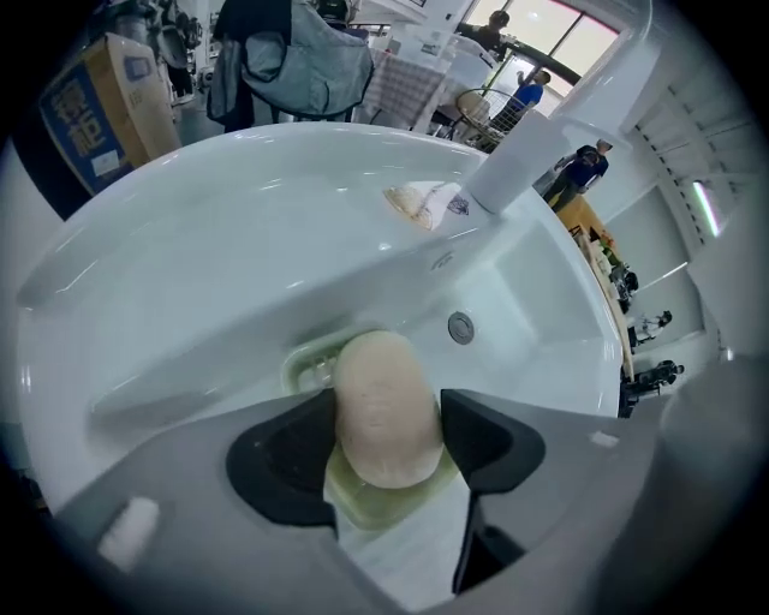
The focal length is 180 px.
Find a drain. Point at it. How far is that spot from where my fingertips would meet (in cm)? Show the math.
Where the fingertips would meet: pixel (400, 387), depth ~ 11.0 cm
Drain: pixel (460, 327), depth ~ 31.8 cm
Ahead = object depth - fingertip depth = 31.8 - 11.0 = 20.8 cm
Right of the fingertips ~ 12.5 cm
Down from the fingertips ~ -1.1 cm
Distance = sqrt(ahead**2 + right**2 + down**2) = sqrt(20.8**2 + 12.5**2 + (-1.1)**2) = 24.3 cm
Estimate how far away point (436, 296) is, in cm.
32.1
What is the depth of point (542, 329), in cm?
34.2
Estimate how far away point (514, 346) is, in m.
0.338
